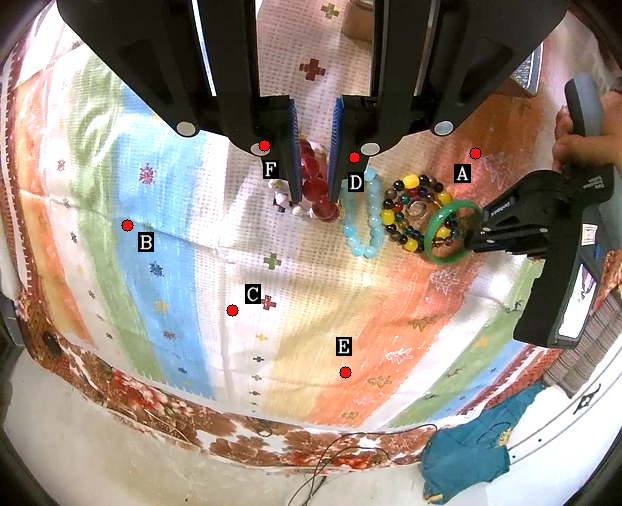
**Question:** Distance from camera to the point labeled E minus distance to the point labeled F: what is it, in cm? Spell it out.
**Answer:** Twenty-five centimetres

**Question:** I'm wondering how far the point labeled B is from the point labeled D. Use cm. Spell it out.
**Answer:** Twenty-six centimetres

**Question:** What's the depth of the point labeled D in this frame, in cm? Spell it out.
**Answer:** Eight centimetres

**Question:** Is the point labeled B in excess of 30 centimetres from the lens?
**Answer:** No

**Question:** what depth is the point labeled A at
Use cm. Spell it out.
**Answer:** Seventeen centimetres

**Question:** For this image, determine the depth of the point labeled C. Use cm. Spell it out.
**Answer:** Twenty-six centimetres

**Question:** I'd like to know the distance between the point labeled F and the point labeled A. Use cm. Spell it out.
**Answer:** Twenty centimetres

